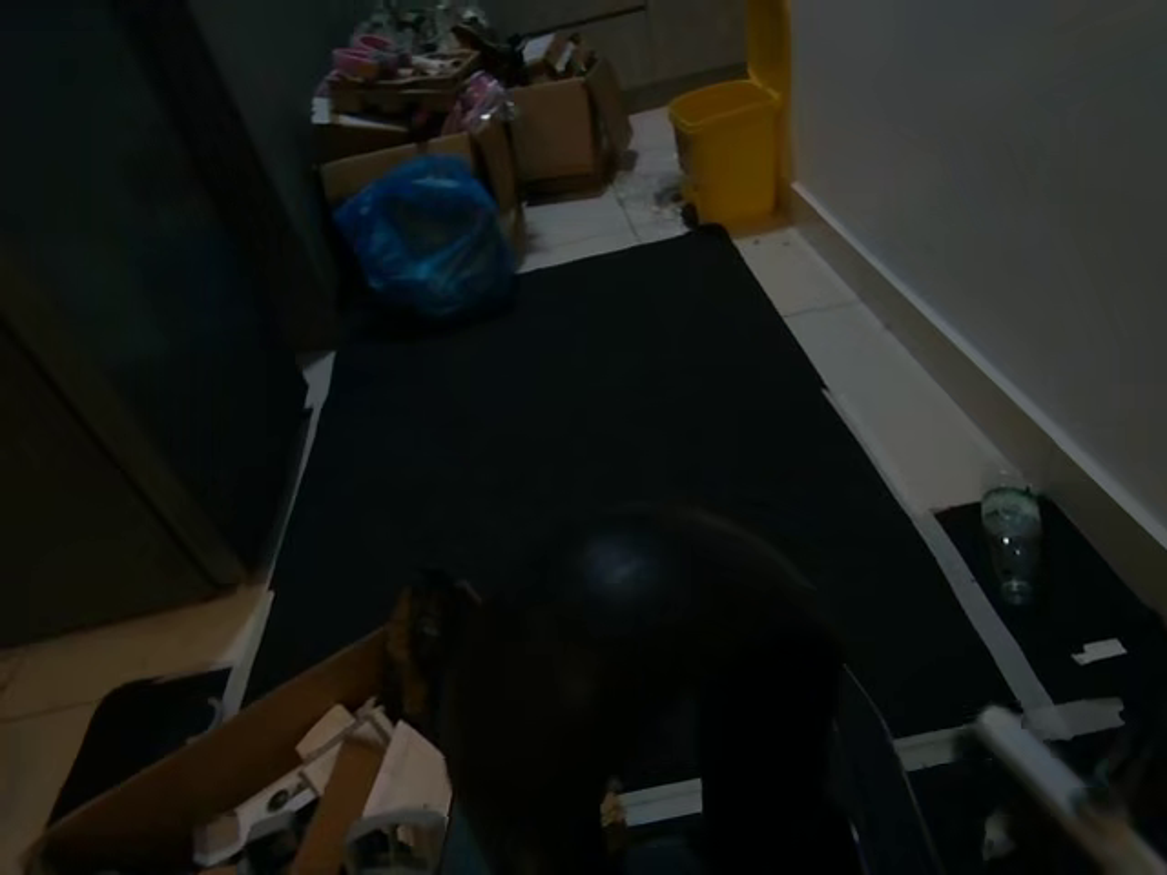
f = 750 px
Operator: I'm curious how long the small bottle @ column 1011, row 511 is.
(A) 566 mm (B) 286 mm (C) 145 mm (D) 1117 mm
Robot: (C)
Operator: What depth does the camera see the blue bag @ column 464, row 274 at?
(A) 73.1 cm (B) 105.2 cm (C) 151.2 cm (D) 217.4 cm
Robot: (C)
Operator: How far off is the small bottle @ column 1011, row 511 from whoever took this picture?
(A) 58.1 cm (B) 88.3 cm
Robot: (B)
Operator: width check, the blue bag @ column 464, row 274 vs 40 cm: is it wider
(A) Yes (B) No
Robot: (B)
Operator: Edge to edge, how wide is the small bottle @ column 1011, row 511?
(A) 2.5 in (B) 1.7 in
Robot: (A)
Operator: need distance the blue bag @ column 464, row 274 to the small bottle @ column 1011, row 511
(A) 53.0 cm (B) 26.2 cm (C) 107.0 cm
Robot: (C)
